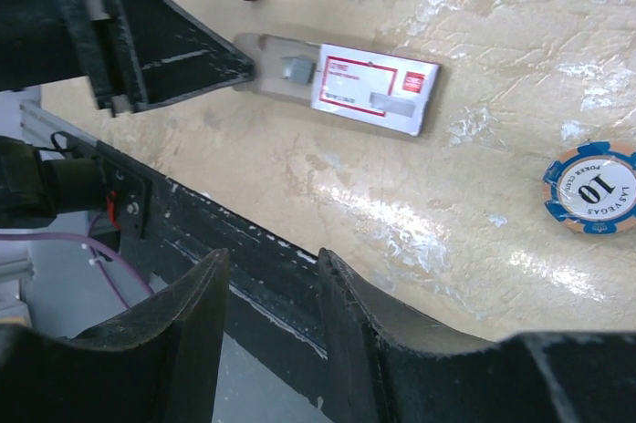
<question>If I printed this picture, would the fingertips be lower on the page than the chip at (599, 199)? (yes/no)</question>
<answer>Yes.</answer>
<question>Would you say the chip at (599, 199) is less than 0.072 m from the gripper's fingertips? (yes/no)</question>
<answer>No.</answer>
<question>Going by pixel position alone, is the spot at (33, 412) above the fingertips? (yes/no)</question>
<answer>No.</answer>
